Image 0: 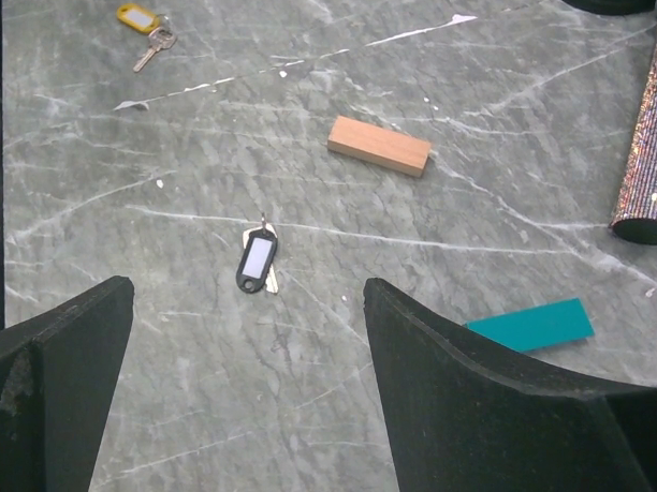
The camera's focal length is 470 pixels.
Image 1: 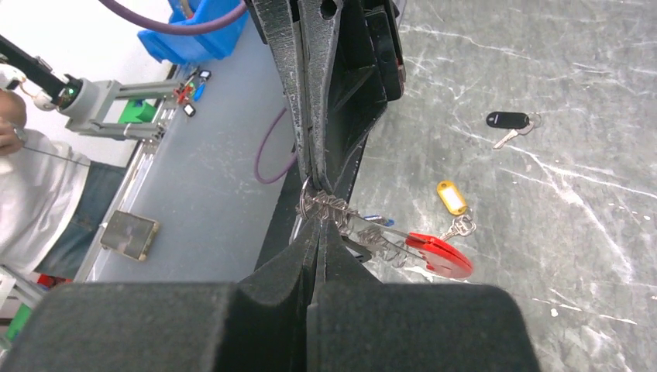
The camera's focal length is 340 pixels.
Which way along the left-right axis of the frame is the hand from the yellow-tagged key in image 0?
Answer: Right.
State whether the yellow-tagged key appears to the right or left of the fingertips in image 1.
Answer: Right.
